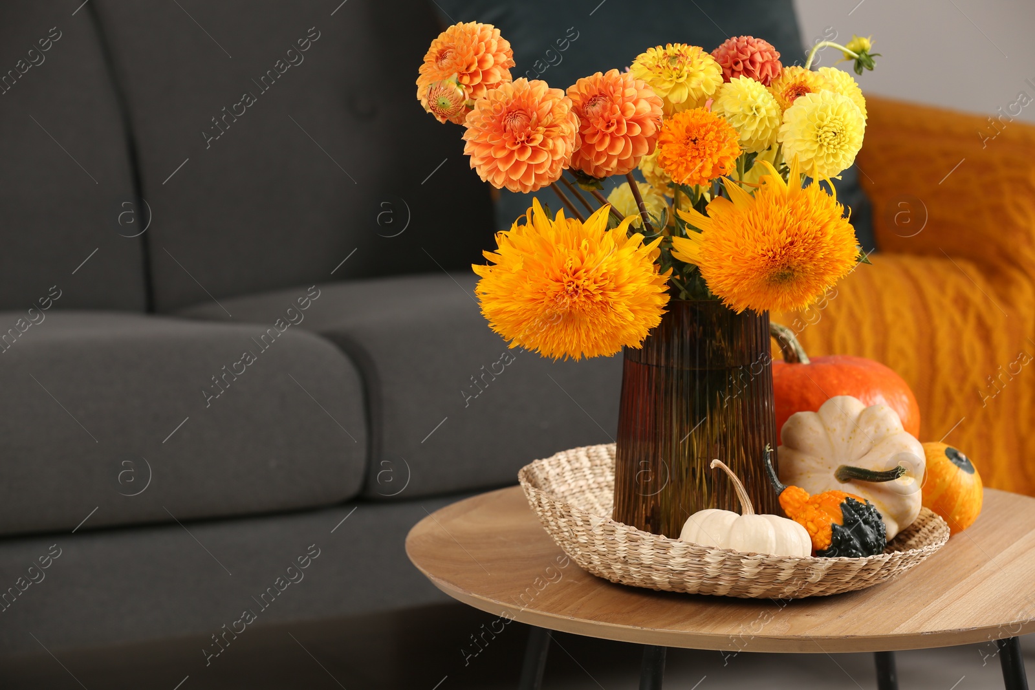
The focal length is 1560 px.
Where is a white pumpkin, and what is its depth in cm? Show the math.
Location: (851, 450)
Edges: (784, 423), (919, 487)
Apparent size = √((919 − 784)² + (487 − 423)²) = 149 px
Real size ≈ 12.3 cm
Depth = focal length × real size / apparent size = 1560 × 12.3 / 149 = 128.8 cm
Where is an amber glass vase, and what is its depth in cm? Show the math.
Location: (695, 416)
Edges: (664, 534), (724, 306)
Apparent size = √((724 − 664)² + (534 − 306)²) = 236 px
Real size ≈ 18.6 cm
Depth = focal length × real size / apparent size = 1560 × 18.6 / 236 = 122.9 cm
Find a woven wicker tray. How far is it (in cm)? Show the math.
Location: (682, 562)
Edges: (533, 509), (915, 565)
Apparent size = √((915 − 533)² + (565 − 509)²) = 386 px
Real size ≈ 29.4 cm
Depth = focal length × real size / apparent size = 1560 × 29.4 / 386 = 118.8 cm
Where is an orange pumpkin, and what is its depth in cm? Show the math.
Location: (836, 381)
Edges: (772, 367), (919, 408)
Apparent size = √((919 − 772)² + (408 − 367)²) = 153 px
Real size ≈ 13.7 cm
Depth = focal length × real size / apparent size = 1560 × 13.7 / 153 = 139.7 cm
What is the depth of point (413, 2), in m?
2.626
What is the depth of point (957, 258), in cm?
218.5
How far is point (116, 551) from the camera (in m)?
1.768
